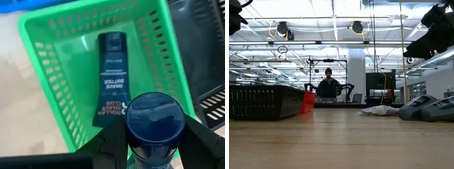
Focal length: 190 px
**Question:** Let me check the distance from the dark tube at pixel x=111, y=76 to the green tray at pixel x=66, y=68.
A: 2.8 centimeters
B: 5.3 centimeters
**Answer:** B

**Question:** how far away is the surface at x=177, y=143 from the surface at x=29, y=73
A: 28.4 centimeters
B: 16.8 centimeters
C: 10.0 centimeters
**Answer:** B

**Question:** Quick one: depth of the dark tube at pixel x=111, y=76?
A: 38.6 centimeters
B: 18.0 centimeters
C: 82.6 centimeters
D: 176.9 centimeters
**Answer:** B

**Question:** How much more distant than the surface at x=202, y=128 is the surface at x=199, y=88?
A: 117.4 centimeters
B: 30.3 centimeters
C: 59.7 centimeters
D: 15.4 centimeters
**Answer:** D

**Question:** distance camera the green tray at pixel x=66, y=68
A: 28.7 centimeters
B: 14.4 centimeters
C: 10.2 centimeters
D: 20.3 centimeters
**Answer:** D

